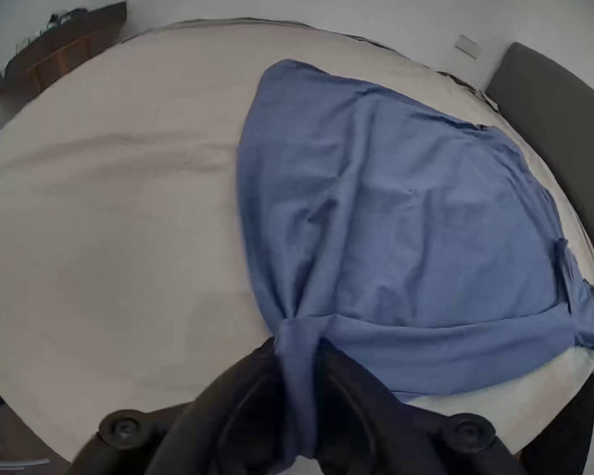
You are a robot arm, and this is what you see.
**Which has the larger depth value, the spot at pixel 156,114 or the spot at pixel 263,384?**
spot at pixel 156,114

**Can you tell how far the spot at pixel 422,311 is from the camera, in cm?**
13.6

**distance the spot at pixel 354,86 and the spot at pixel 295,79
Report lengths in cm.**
10.5

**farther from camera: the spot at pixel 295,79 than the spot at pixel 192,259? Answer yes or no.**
yes

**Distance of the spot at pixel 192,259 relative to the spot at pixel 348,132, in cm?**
20.8

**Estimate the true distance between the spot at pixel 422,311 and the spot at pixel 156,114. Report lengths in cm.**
33.1

